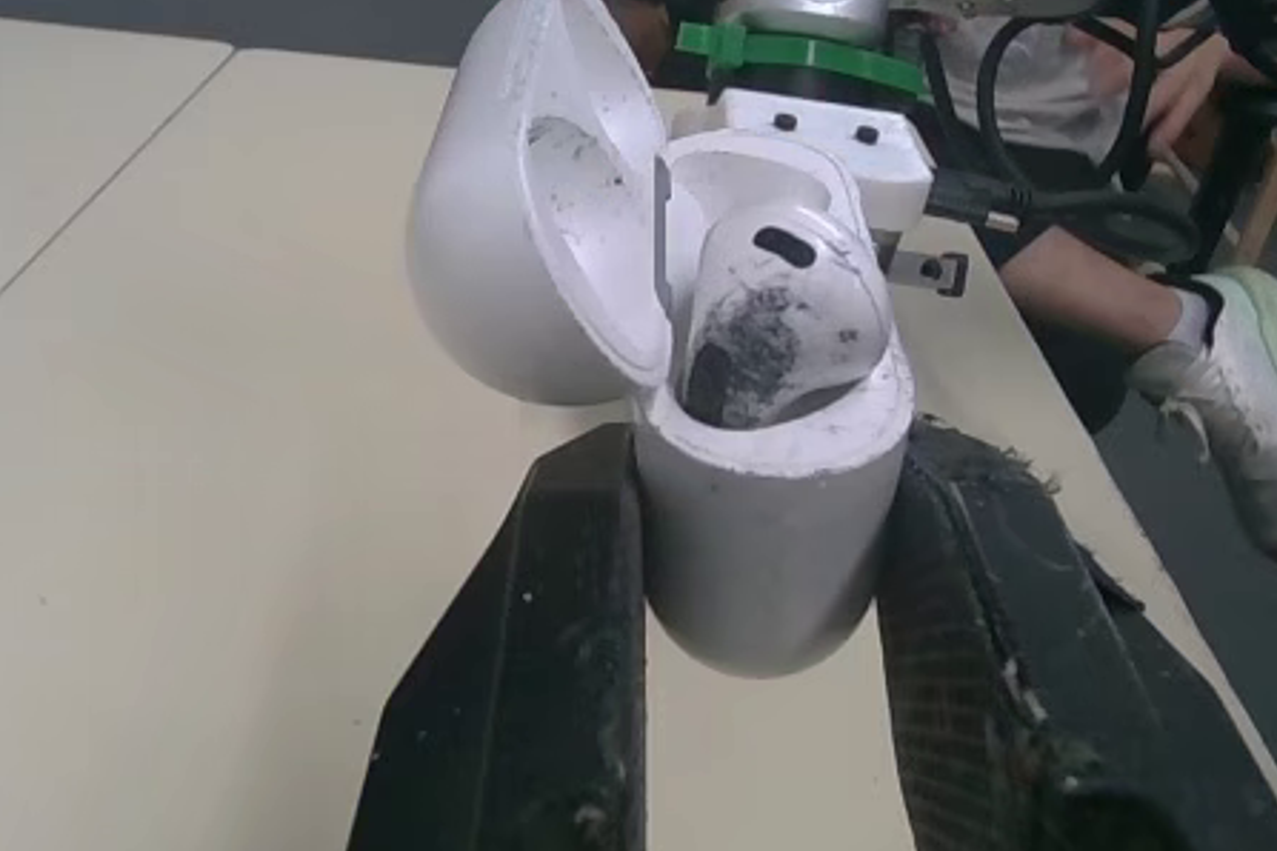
(1) In a left-right flipped copy of this picture, which side would the lid be on relative to the earbud at <789, 329>, left or right?
Solution: Right
(2) If you tore the picture into two strips with a vertical tear separating the earbud at <789, 329> from the lid, which strip would the earbud at <789, 329> be on, the left or right strip?
Solution: Right
(3) If the picture were mirrored top-to-bottom, would the lid then sit nearer the bottom edge than the earbud at <789, 329>?
Solution: Yes
(4) Were the photo printed and hung upside down on a wall, which of the lid or the earbud at <789, 329> would be seen nearer the ceiling?
Solution: The earbud
